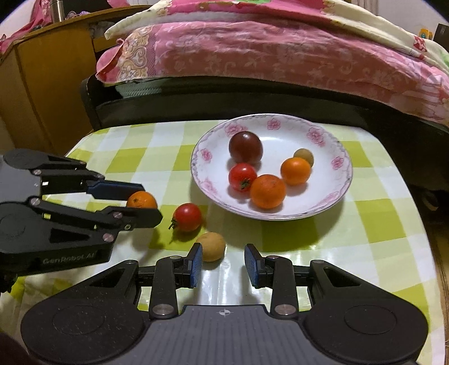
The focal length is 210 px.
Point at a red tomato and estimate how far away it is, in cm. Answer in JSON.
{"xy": [187, 217], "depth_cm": 19.2}
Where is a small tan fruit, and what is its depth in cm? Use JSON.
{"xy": [211, 246], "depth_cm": 16.8}
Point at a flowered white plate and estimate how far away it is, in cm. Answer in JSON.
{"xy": [334, 168], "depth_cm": 21.7}
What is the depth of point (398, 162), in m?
0.309
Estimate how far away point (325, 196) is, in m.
0.194
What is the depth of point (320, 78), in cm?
26.3
